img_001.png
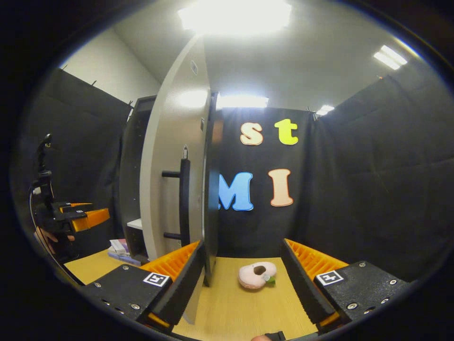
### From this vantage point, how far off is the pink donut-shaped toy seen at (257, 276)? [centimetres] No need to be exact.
Approximately 50 cm

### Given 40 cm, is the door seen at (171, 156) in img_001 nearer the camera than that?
Yep

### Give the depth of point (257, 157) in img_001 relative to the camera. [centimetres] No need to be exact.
Approximately 102 cm

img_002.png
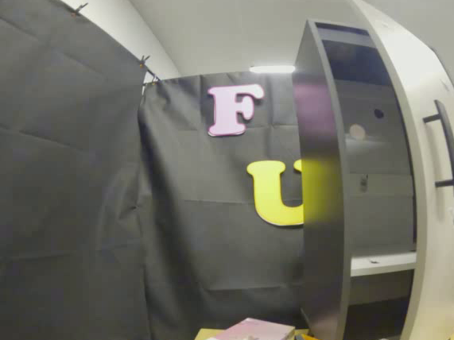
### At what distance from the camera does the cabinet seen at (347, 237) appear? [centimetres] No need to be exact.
Approximately 40 cm

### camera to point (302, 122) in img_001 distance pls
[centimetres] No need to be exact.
Approximately 107 cm

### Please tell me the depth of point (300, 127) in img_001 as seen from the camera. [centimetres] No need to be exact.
Approximately 105 cm

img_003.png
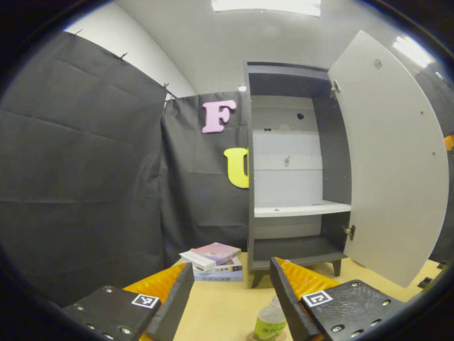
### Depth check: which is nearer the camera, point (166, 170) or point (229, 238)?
Point (229, 238)

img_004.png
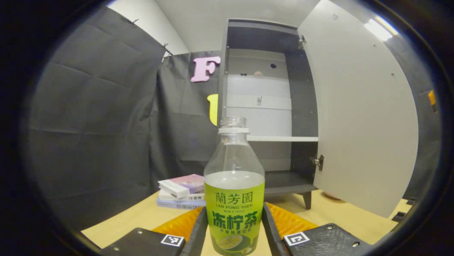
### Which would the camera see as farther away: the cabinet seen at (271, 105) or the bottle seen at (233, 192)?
The cabinet

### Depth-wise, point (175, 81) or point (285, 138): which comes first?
Point (285, 138)

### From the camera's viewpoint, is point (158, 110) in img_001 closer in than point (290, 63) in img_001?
Yep

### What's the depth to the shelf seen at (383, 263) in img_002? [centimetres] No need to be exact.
Approximately 40 cm

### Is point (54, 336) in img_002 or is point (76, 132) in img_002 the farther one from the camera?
Point (76, 132) in img_002

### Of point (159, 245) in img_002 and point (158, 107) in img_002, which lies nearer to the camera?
Point (159, 245) in img_002

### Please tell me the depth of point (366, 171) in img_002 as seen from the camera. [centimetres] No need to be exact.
Approximately 70 cm

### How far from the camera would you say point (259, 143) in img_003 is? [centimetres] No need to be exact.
Approximately 79 cm

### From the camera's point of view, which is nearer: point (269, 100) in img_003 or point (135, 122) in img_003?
Point (269, 100) in img_003

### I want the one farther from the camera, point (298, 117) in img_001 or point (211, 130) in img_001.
Point (298, 117) in img_001

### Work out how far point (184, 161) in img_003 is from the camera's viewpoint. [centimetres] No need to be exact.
Approximately 117 cm

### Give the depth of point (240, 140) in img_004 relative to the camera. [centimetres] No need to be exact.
Approximately 12 cm

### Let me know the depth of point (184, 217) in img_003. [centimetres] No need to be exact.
Approximately 107 cm

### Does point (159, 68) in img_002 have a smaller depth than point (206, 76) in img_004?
Nope

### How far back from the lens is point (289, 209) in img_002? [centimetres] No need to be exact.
Approximately 101 cm

